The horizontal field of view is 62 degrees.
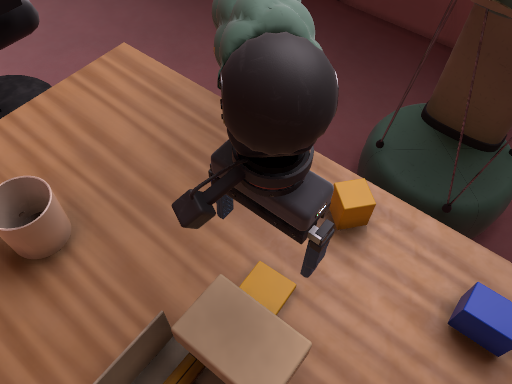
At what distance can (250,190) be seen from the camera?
1.212 ft

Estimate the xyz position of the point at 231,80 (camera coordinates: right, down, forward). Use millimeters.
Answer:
(-16, -75, 285)

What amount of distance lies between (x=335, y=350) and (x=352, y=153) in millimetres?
1277

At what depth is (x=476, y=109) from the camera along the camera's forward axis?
138.3 centimetres

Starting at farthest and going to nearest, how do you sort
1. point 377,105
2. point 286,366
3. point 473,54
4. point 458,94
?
point 377,105 → point 458,94 → point 473,54 → point 286,366

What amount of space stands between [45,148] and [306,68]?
62.4 centimetres

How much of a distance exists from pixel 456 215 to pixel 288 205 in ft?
3.839

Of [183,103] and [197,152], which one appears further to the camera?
[183,103]

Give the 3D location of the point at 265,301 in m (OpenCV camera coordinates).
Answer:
(0.013, 0.151, 0.586)

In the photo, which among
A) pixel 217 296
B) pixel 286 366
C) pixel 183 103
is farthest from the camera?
pixel 183 103

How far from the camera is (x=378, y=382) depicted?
53.8 centimetres

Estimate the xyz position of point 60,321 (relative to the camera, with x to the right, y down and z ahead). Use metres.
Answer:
(-0.264, 0.175, 0.575)

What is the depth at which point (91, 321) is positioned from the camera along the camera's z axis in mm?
576

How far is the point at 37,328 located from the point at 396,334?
0.481 meters

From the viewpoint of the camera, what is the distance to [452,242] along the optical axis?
657 mm

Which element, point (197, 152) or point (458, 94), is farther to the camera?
point (458, 94)

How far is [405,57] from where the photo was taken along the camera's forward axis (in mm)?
2120

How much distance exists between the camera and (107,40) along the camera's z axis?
2.156m

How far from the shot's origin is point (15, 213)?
0.639m

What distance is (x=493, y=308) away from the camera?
540 mm

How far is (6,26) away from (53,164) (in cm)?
84.8

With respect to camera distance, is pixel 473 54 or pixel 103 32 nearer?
pixel 473 54

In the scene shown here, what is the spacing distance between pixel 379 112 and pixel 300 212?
1.653 meters
